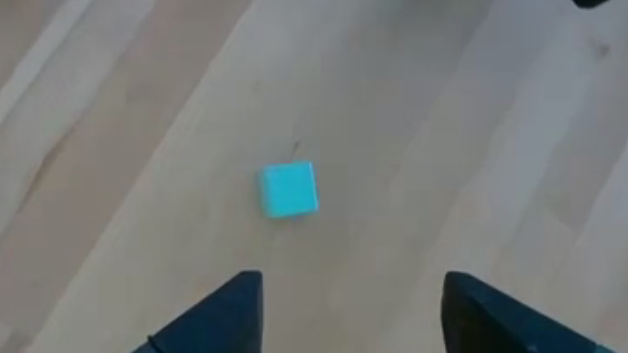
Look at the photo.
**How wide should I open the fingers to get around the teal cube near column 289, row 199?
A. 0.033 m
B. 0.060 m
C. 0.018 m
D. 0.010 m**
A

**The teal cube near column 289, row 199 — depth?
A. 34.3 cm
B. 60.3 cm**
A

